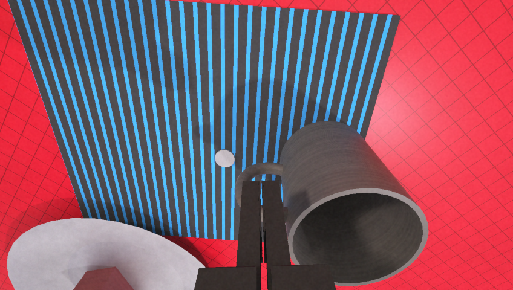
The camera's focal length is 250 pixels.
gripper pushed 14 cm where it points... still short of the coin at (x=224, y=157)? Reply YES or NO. NO
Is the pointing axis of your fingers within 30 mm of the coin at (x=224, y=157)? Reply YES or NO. NO
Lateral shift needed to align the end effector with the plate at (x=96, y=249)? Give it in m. Left: 0.193 m
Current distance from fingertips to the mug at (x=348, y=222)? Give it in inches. 4.6 in
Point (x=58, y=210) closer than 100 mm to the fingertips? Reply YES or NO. NO
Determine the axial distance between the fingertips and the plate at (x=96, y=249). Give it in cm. 10.5 cm
